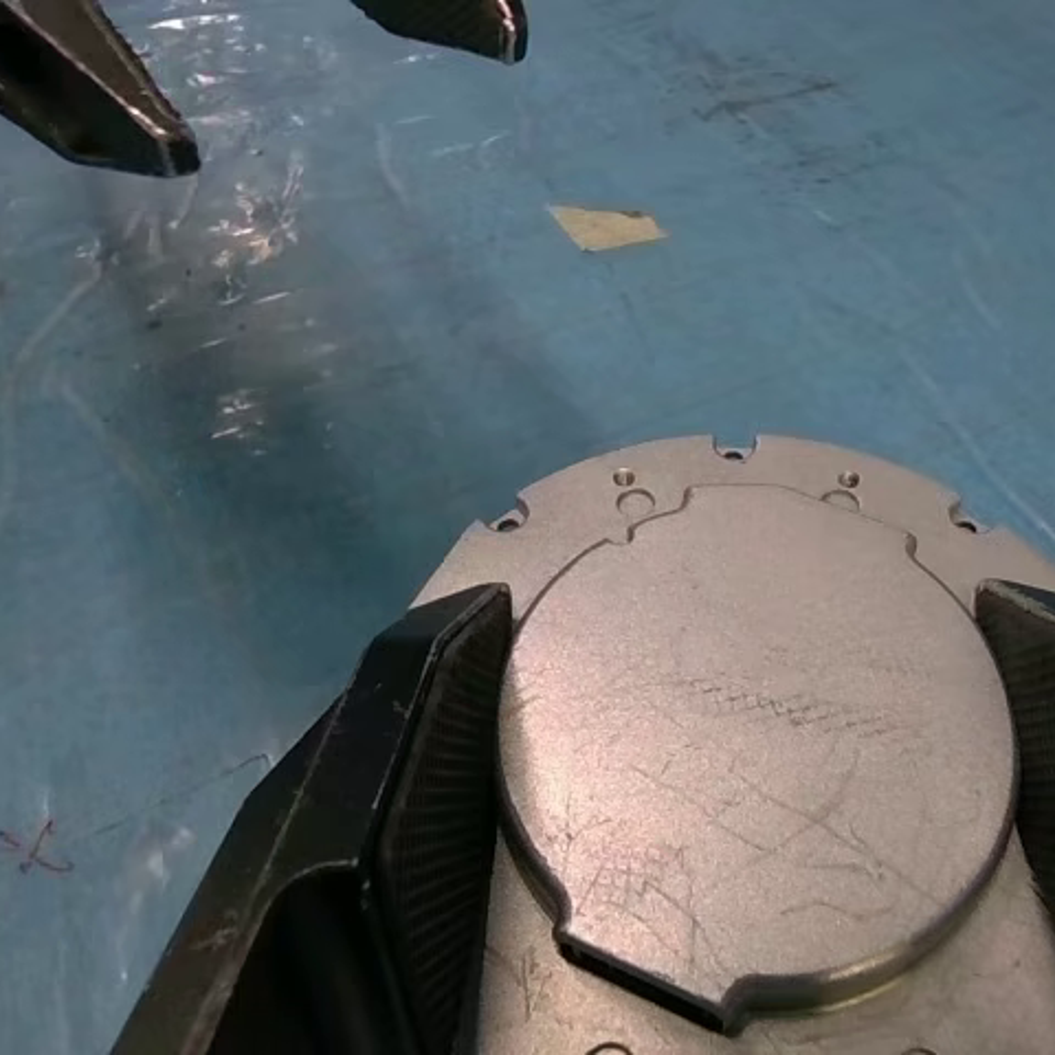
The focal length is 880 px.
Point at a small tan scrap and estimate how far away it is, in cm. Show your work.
Pixel: (605, 227)
Edges: (562, 227), (664, 236)
Span in pixels = sqrt((664 - 562)^2 + (236 - 227)^2) = 102 px
Physical span: about 2.9 cm
Distance = focal length * physical span / span in pixels = 880 * 2.9 / 102 = 25.0 cm
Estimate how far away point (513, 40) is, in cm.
11.0
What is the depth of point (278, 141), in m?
0.27
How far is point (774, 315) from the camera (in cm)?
21.4
